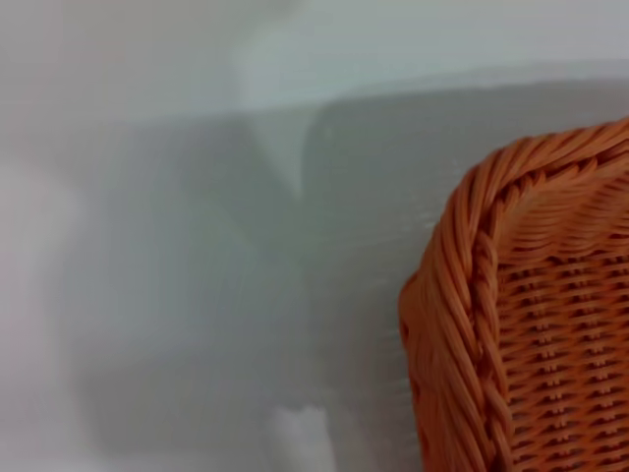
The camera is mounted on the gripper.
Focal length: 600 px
(1) Tell me the distance between the camera and the orange basket at column 512, row 324. (in m)
Solution: 0.243
(2) Now find how far pixel column 207, row 284 is from the orange basket at column 512, row 324. (in m)
Solution: 0.125
(3) Give the depth of pixel column 353, row 29 relative to the camera. (in m)
Solution: 0.272
(4) What distance is pixel column 226, row 85 from the camera at? (in m)
Solution: 0.265
(5) Could you tell me how far apart pixel column 226, row 85 and pixel column 80, row 28 really are? (in m)
Solution: 0.067
(6) the depth at pixel column 44, row 159? (in m)
Solution: 0.252
(7) How far would I have to move to get from pixel column 353, row 29 to pixel column 44, row 159 in a straight line? (in m)
Solution: 0.145
(8) How far off is pixel column 356, row 253 from whoever took this picture? (in m)
Solution: 0.265
